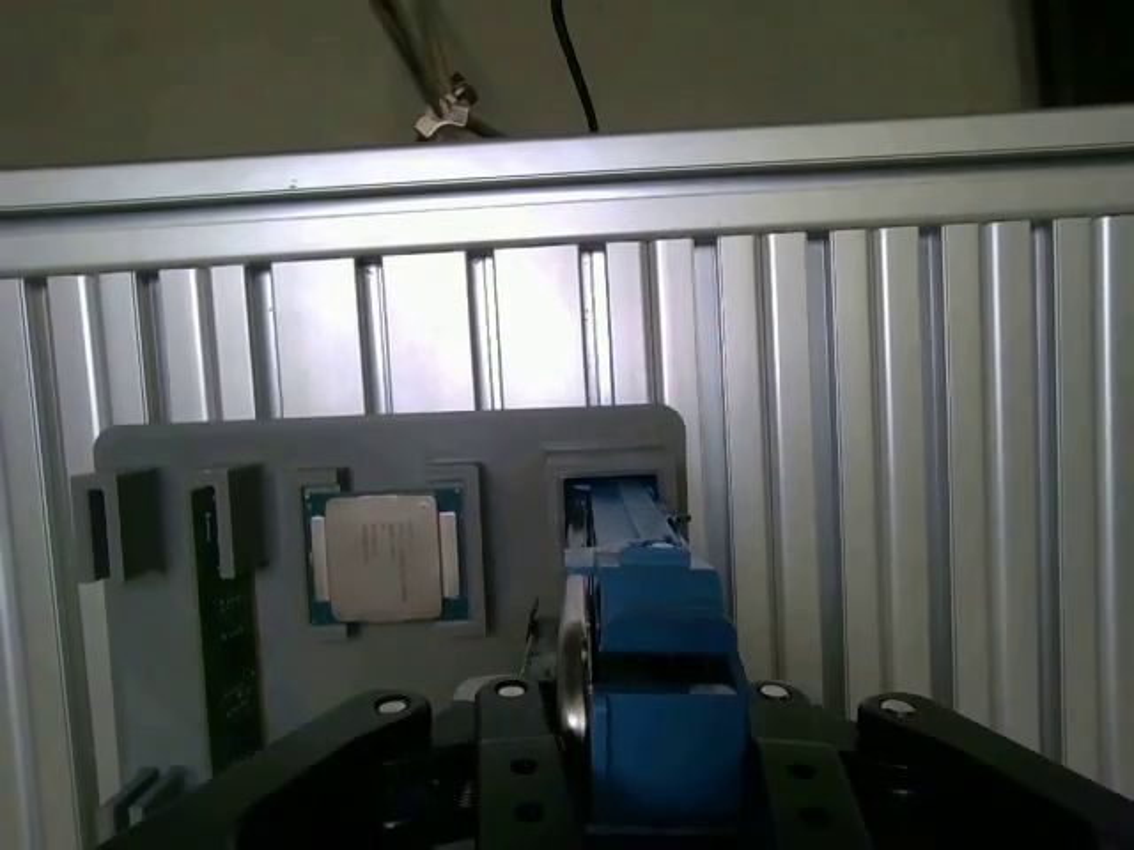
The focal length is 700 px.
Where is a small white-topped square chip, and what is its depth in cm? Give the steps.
Position in the image: (383, 548)
Endpoints: (380, 496), (387, 622)
Size in the image = sqrt((387 - 380)^2 + (622 - 496)^2) = 126 px
Actual size: about 4.2 cm
Distance from the camera = focal length * actual size / size in the image = 700 * 4.2 / 126 = 23.3 cm
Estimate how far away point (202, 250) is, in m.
0.244
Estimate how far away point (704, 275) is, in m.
0.247
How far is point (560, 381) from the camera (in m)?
0.246
